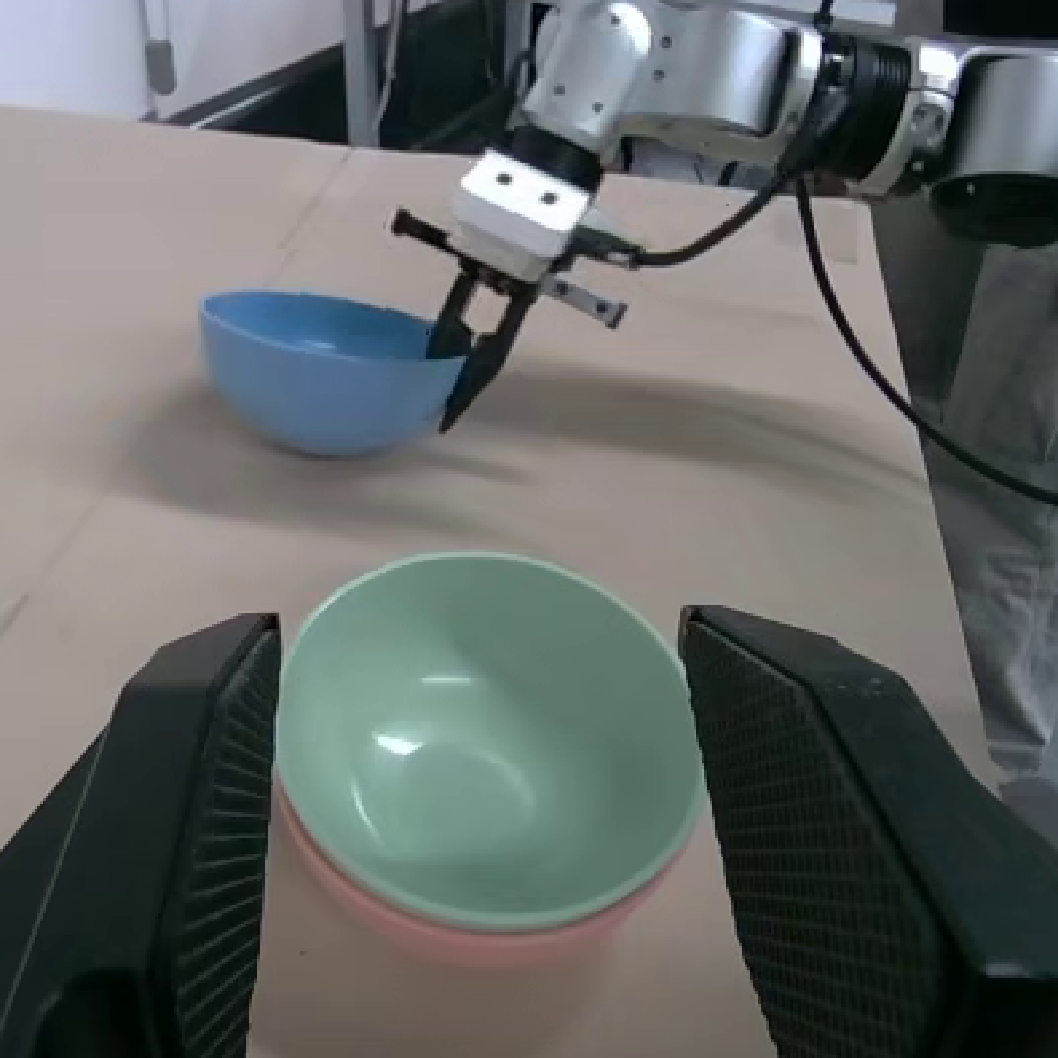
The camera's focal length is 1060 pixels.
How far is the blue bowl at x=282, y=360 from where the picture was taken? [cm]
46.5 cm
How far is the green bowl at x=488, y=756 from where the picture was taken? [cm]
38.2 cm
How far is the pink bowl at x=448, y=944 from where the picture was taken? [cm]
28.5 cm
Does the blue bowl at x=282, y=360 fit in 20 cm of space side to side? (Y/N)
Y
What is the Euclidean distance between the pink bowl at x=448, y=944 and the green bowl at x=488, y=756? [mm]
104 mm
